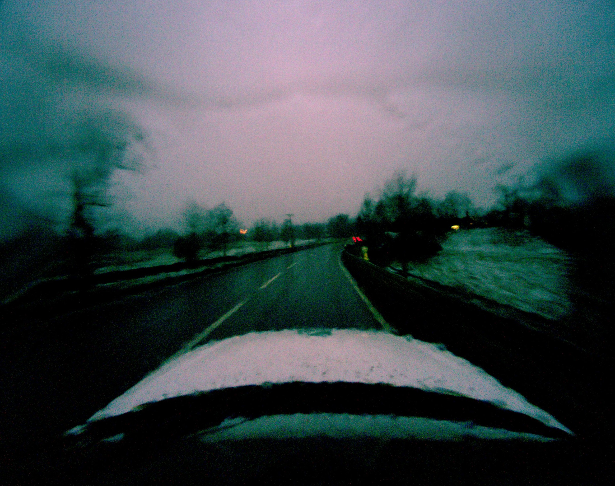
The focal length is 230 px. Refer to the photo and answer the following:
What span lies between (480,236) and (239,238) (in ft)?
174

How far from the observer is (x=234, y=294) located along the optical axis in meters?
6.52

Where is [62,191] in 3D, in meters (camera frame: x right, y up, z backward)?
(-22.10, 4.35, -20.39)

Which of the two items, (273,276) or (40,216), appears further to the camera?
(40,216)

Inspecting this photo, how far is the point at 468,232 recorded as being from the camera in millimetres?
50156

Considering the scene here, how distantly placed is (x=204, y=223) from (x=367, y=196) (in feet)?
77.6

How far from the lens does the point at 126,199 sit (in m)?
26.7

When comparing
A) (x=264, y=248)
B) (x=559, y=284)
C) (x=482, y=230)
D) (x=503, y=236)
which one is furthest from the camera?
(x=482, y=230)

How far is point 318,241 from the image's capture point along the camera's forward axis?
58.6 meters

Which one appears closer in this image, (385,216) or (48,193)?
(385,216)

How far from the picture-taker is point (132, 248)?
24.6 feet

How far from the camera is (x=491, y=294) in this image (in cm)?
1670

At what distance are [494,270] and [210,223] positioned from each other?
30302mm

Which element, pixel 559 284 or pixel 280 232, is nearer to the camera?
pixel 559 284

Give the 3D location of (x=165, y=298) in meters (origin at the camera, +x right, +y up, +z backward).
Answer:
(-4.01, -1.54, -6.32)

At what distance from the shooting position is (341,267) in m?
14.2

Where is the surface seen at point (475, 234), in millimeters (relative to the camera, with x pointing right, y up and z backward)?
(34863, 1563, -48955)

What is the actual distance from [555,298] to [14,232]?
55.4 ft

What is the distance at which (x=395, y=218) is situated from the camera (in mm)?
18439

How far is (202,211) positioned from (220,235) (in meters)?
2.63

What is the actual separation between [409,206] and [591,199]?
1509 centimetres

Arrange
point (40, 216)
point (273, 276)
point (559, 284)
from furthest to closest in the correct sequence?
1. point (40, 216)
2. point (273, 276)
3. point (559, 284)

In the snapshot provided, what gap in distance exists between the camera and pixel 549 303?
538 cm
